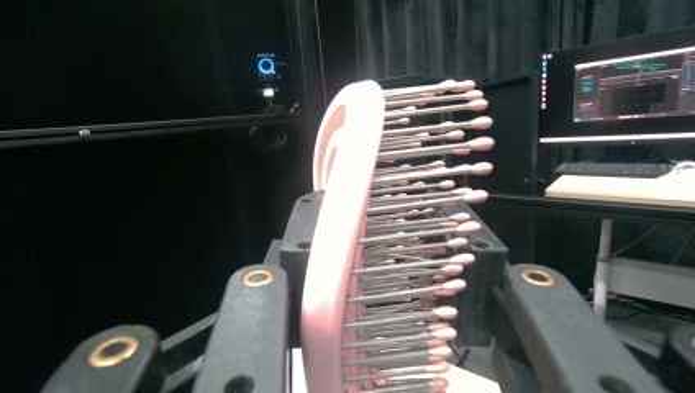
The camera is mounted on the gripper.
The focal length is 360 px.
Going straight from the lit monitor seen at (623,87) to the point at (392,67) covers 125cm.
Going straight from the point at (169,305) to the point at (166,254) covers 18cm.
Looking through the camera, the lit monitor seen at (623,87) is about 122cm away.
Between the point at (392,67) and the point at (564,74), the one that lies farther from the camera is the point at (392,67).
The point at (564,74) lies at a distance from the point at (249,115) of about 118cm.
Of the point at (330,254) and the point at (249,115), the one farther from the camera is the point at (249,115).
A straight line from the point at (535,179) to the point at (330,254) would be 152cm long.
The camera's distance to the point at (169,305) comes out to 120cm.
